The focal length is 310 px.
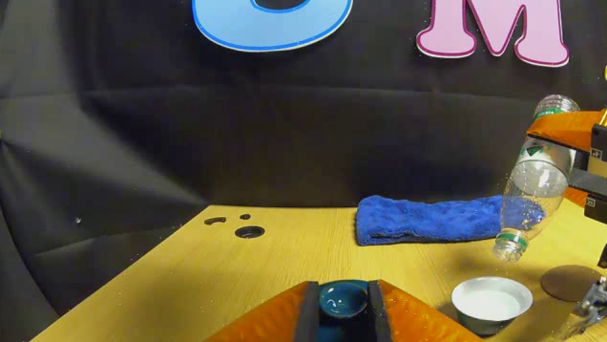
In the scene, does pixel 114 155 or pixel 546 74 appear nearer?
pixel 546 74

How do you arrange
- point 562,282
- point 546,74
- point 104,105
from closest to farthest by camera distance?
point 562,282 → point 546,74 → point 104,105

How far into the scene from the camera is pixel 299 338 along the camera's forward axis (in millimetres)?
95

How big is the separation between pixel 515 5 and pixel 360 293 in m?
0.60

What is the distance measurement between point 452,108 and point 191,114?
1.567ft

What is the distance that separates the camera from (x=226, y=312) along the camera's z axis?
30.0 centimetres

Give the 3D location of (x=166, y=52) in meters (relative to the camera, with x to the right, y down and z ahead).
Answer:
(-0.255, -0.235, 0.476)

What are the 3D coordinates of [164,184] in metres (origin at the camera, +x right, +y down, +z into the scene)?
(-0.296, 0.038, 0.604)

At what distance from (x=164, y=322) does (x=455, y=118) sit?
0.57 meters

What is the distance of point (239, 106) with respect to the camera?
522 millimetres

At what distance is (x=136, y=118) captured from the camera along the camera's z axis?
0.53 meters

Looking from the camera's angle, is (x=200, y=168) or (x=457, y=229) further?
(x=200, y=168)

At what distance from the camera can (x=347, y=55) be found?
46.8cm

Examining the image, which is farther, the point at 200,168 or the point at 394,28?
the point at 200,168

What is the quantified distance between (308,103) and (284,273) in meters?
0.31

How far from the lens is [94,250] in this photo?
0.53 m

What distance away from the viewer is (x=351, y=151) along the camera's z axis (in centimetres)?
55.0

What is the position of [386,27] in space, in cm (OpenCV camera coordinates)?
(13.4, -27.0, 44.2)

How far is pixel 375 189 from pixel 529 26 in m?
0.48

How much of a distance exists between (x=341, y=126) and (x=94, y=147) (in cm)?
51.1

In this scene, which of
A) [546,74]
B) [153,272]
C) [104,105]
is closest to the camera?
[153,272]

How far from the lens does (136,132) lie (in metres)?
0.54

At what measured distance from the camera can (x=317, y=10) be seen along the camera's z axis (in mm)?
435
